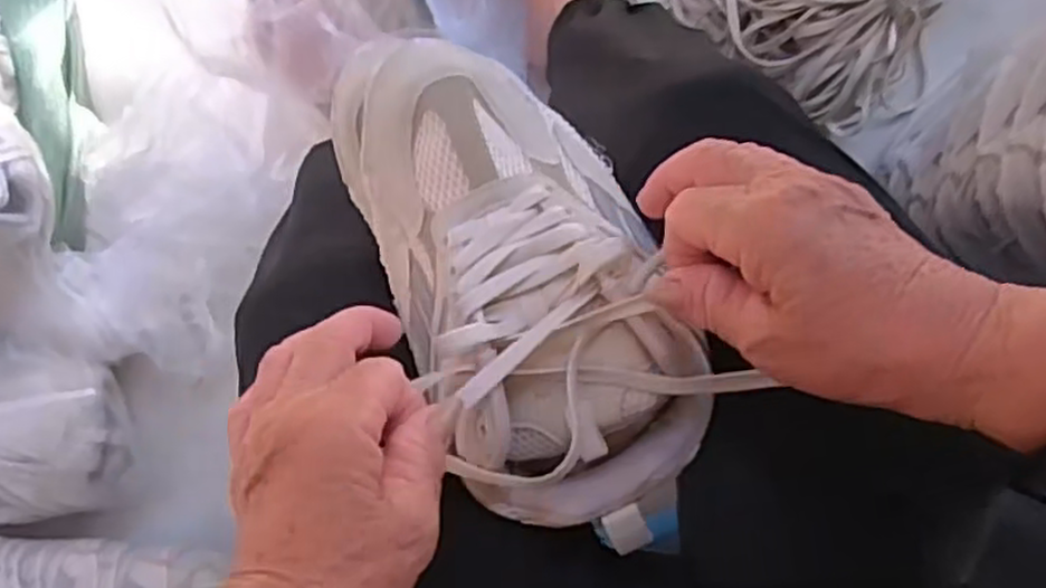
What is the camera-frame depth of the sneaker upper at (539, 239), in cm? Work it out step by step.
Edges: (426, 38), (614, 510)
Physical size across the line of sight ≈ 22.0 cm
Size in pixels = √((614 − 426)² + (510 − 38)²) = 508 px
Focal length ≈ 830 px
Depth = focal length × physical size ÷ size in pixels = 830 × 22.0 ÷ 508 = 35.9 cm
